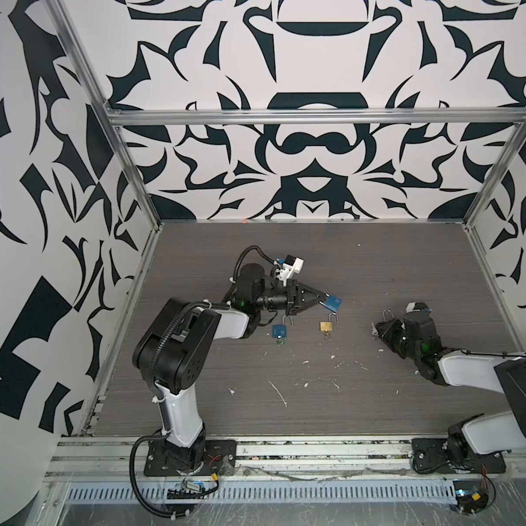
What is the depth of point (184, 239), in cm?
124.1
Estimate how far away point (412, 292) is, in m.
1.025
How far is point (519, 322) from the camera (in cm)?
103.4
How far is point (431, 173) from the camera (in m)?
1.138
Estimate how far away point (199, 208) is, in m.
1.238
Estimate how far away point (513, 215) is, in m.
1.055
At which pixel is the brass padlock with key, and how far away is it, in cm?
(326, 328), 96.5 cm
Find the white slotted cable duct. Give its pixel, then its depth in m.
(265, 492), 0.716 m
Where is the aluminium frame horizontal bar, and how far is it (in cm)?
(511, 115), 96.5 cm
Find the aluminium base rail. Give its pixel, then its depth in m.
(255, 457), 0.766 m
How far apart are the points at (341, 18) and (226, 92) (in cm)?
34.4
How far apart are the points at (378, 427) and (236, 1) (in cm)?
104.9
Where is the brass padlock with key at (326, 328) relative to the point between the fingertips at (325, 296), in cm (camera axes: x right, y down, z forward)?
1.3, 10.8, 12.3
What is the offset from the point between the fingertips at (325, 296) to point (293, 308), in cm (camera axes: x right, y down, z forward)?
-8.1, 2.6, -2.3
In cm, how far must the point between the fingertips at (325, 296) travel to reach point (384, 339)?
18.5
